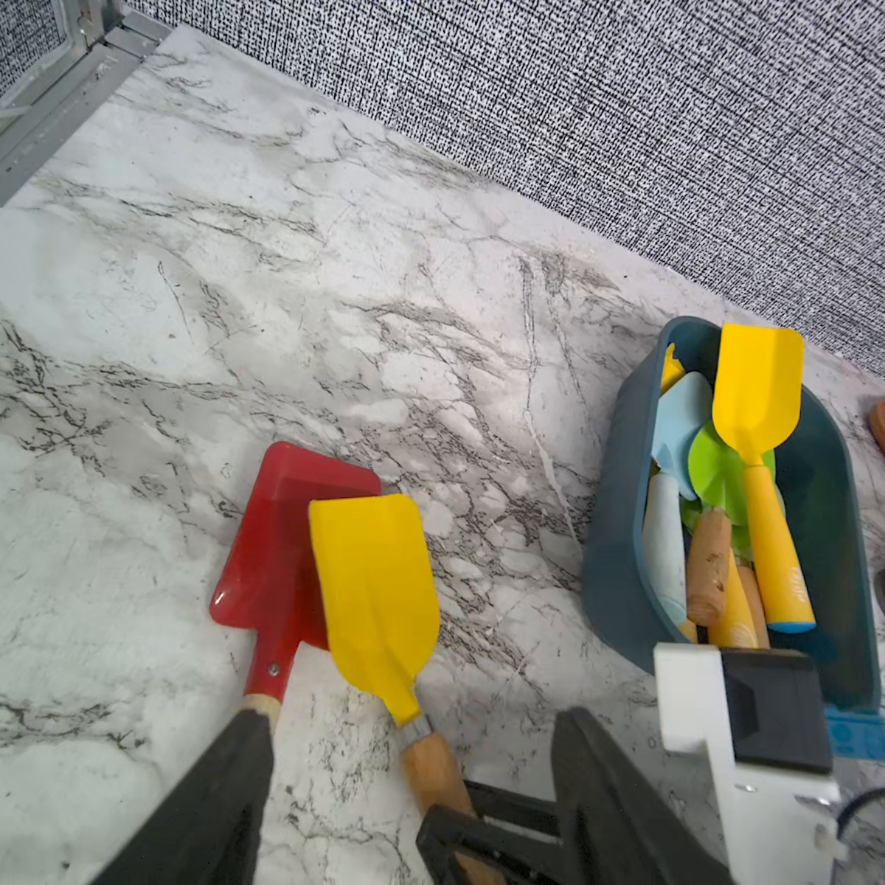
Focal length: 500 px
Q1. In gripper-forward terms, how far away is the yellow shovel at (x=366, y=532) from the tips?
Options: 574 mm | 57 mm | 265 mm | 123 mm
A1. 123 mm

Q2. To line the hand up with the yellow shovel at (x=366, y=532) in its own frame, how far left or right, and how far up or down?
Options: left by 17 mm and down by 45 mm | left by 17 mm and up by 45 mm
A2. left by 17 mm and down by 45 mm

